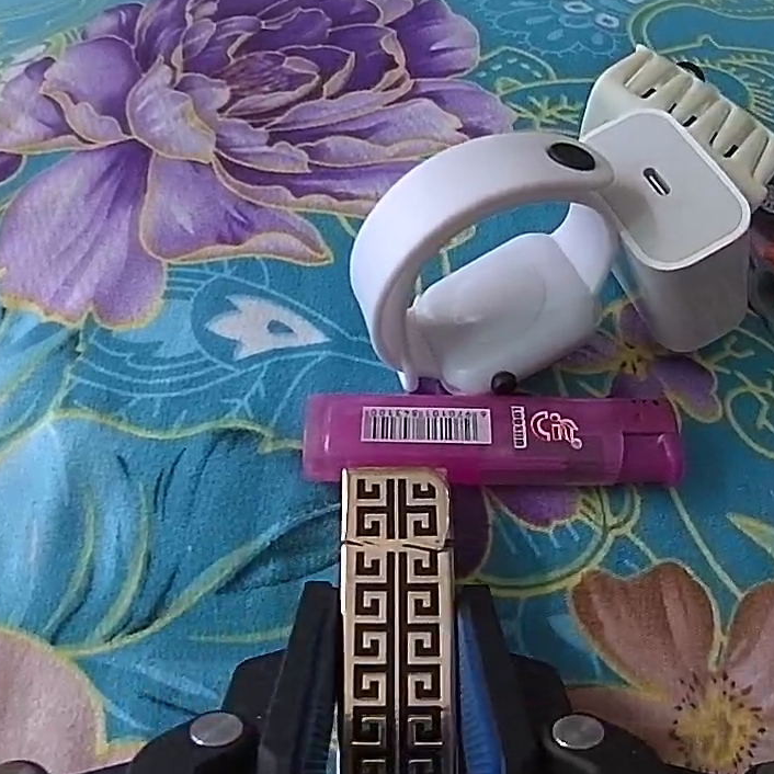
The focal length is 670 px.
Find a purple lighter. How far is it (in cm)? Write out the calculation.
Location: (470, 436)
Edge pixels: (304, 437), (680, 443)
Size in the image = √((680 - 304)² + (443 - 437)²) = 376 px
Actual size ≈ 7.9 cm
Depth = focal length · actual size / size in the image = 670 · 7.9 / 376 = 14.1 cm
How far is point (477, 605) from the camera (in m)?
0.111
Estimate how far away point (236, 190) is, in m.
0.186
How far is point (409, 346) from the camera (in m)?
0.142
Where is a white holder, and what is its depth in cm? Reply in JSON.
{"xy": [640, 189], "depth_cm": 12.8}
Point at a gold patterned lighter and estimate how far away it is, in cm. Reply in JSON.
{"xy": [397, 570], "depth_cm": 11.7}
